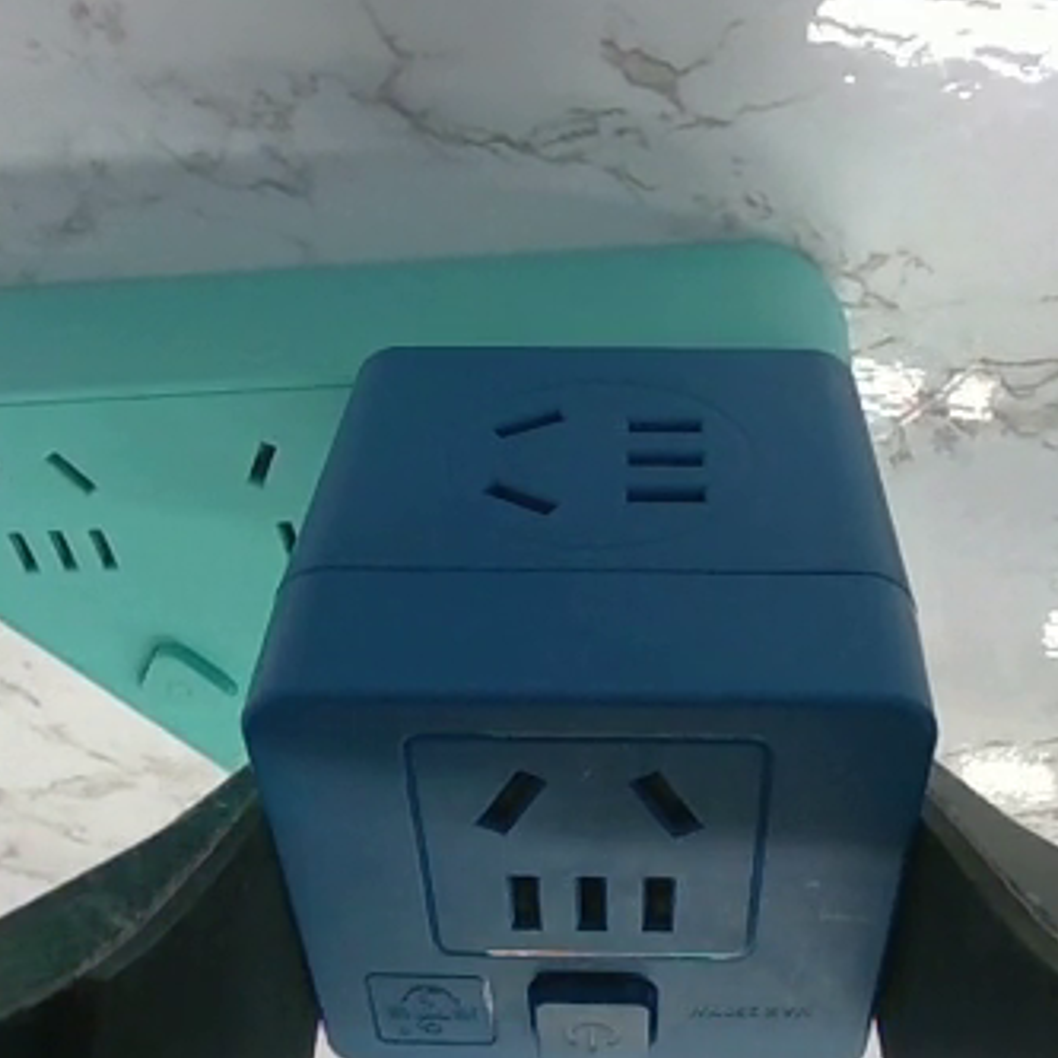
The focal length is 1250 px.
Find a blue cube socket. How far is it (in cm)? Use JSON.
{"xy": [595, 732], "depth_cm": 10.2}
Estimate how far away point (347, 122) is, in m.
0.167
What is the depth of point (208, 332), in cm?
17.4
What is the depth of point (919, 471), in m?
0.220
